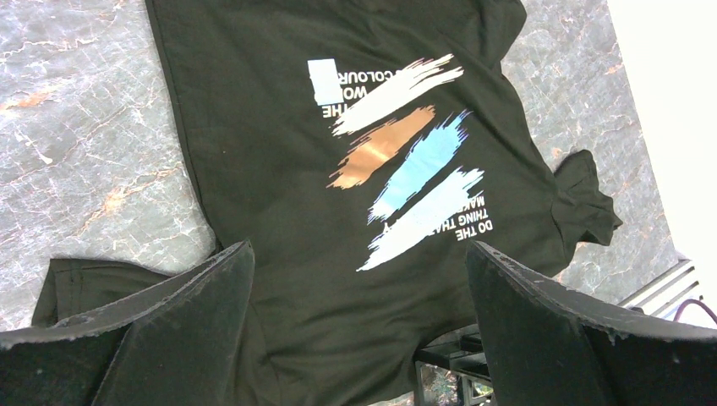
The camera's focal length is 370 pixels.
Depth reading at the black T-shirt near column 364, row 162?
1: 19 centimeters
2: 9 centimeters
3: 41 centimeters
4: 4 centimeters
3
